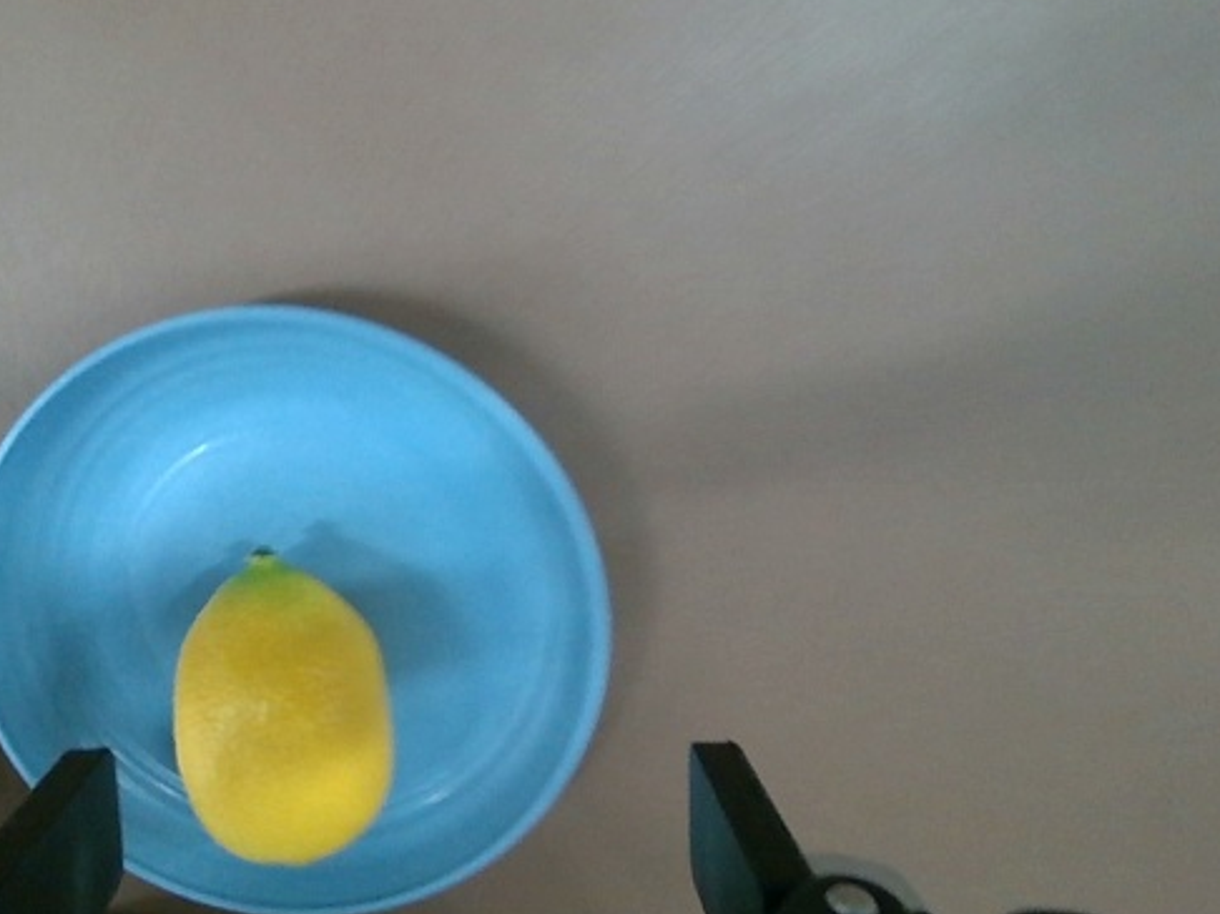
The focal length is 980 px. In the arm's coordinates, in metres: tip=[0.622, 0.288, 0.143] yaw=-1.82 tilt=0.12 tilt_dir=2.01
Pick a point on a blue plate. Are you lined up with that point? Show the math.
Blue plate: pixel (415, 453)
Going straight down, the gripper lands at: (469, 520)
Offset right in the image ~ -0.016 m
Offset up in the image ~ 0.021 m
Image right, in the arm's axes = (cos(yaw), sin(yaw)) = (cos(-1.82), sin(-1.82)) = (-0.247, -0.969)
Image up, in the arm's axes = (-sin(yaw), cos(yaw)) = (0.969, -0.247)
Move = offset right * image right + offset up * image up = -0.016 * (-0.247, -0.969) + 0.021 * (0.969, -0.247) = (0.024, 0.010) m
New position = tip + move = (0.622, 0.288) + (0.024, 0.010) = (0.646, 0.298) m
Distance to move = sqrt(0.024**2 + 0.010**2) = 0.026 m
Lined up (within 0.02 m)? 0.026 >= 0.02, so no
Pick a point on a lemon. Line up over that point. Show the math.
Lemon: pixel (284, 709)
Going straight down, the gripper lands at: (469, 520)
Offset right in the image ~ -0.046 m
Offset up in the image ~ -0.038 m
Image right, in the arm's axes = (cos(yaw), sin(yaw)) = (cos(-1.82), sin(-1.82)) = (-0.247, -0.969)
Image up, in the arm's axes = (-sin(yaw), cos(yaw)) = (0.969, -0.247)
Move = offset right * image right + offset up * image up = -0.046 * (-0.247, -0.969) + (-0.038) * (0.969, -0.247) = (-0.025, 0.054) m
New position = tip + move = (0.622, 0.288) + (-0.025, 0.054) = (0.597, 0.342) m
Distance to move = sqrt((-0.025)**2 + 0.054**2) = 0.060 m
Lined up to begin with (within 0.02 m)? 0.060 >= 0.02, so no
